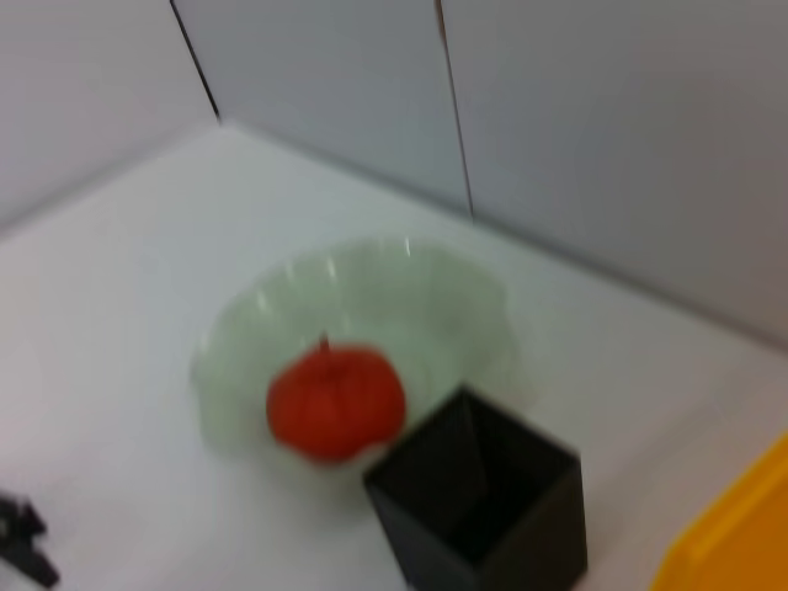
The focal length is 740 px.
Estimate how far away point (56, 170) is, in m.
0.825
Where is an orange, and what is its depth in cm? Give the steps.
Position in the image: (335, 399)
Endpoints: (288, 447), (389, 362)
Apparent size = sqrt((389 - 288)^2 + (447 - 362)^2) = 132 px
Physical size ≈ 8.2 cm
Depth = focal length * physical size / apparent size = 740 * 8.2 / 132 = 46.0 cm
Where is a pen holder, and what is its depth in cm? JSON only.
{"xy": [480, 510], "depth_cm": 43.4}
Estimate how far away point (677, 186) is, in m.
0.496
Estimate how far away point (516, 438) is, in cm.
36.5
